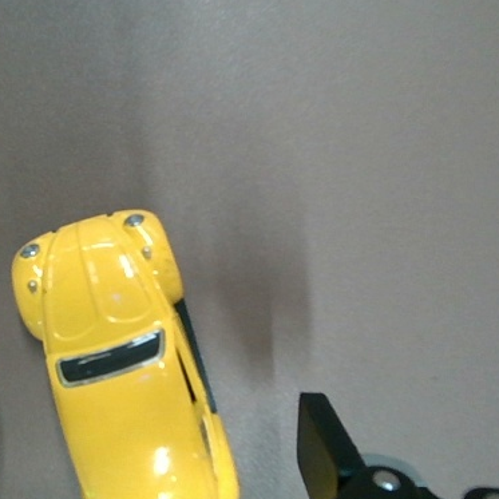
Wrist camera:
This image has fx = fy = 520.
- Using the camera on the wrist, should the hand be nudged up or down to point right at the yellow beetle car located at (x=123, y=372)?
- up
